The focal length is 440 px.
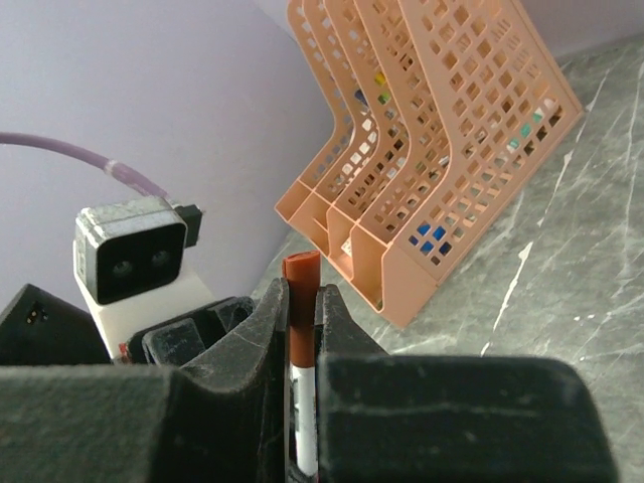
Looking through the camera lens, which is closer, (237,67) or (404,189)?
(404,189)

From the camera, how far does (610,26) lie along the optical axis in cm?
51.2

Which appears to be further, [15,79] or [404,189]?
[15,79]

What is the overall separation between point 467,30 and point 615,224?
0.728 ft

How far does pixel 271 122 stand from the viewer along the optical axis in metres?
0.843

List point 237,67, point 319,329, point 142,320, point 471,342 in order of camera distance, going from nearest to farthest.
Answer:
point 319,329
point 142,320
point 471,342
point 237,67

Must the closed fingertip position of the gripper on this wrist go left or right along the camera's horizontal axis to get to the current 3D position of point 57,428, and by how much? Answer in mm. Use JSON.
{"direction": "left", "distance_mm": 16}

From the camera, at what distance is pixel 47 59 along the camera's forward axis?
649 millimetres

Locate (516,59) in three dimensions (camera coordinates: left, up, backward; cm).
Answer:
(-19.7, 18.4, -43.5)

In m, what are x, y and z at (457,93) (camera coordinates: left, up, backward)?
(-0.131, 0.143, -0.418)

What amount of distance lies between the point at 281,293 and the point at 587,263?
355 mm

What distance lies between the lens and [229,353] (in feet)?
0.284

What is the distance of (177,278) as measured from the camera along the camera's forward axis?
22.4 cm

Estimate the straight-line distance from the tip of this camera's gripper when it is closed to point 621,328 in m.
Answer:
0.303

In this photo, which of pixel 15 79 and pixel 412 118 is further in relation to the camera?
pixel 15 79

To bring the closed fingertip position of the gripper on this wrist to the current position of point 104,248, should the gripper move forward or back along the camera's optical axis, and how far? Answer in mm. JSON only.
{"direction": "forward", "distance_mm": 34}

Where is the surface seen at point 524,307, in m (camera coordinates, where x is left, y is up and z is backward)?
(-0.189, -0.061, -0.403)

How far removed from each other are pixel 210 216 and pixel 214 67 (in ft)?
0.874

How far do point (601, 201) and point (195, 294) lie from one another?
0.381 meters

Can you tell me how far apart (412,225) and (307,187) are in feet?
0.898

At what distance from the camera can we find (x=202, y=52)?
76.7 cm

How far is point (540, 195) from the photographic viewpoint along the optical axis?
0.462 meters

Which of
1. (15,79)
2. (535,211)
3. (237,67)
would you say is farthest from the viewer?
(237,67)

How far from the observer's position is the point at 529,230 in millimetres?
447

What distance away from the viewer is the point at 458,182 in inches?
18.51

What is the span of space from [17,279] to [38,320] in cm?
51.5

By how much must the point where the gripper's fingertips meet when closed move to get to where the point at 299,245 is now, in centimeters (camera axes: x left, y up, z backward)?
(3.8, 1.2, -65.2)
